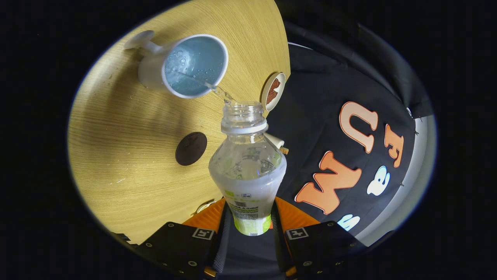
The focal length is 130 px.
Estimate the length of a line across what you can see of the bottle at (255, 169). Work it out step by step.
True size ≈ 5.5 cm
Edge pixels: (211, 158), (283, 176)
Size in the image = √((283 − 211)² + (176 − 158)²) = 74 px
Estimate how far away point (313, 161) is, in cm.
61.3
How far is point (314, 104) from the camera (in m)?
0.66
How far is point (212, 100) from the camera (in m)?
0.29
